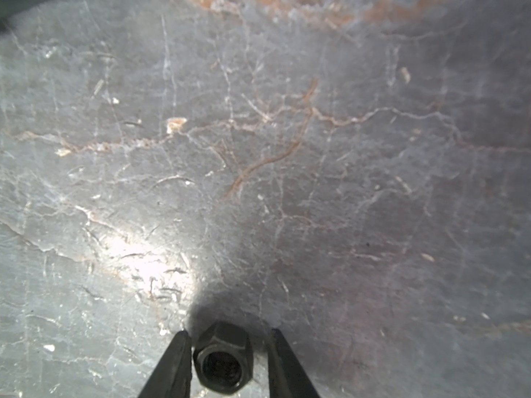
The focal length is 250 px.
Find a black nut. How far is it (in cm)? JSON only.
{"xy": [224, 361], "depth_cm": 9.4}
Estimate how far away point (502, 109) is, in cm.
7.3
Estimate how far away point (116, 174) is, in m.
0.094
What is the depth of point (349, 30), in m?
0.074
